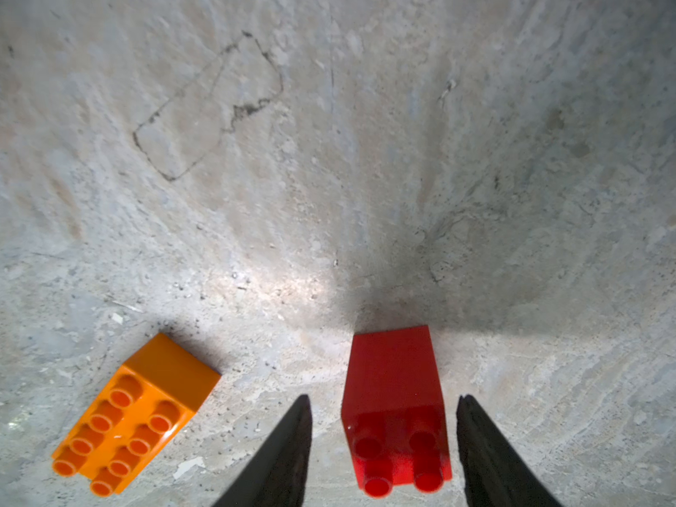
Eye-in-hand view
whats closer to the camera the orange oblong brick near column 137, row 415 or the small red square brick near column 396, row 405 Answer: the small red square brick
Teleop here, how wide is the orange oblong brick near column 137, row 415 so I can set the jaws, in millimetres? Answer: approx. 31 mm
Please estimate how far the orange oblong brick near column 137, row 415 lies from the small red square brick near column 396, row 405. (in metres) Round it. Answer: approx. 0.11 m
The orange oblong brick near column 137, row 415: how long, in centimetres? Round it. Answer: approx. 7 cm
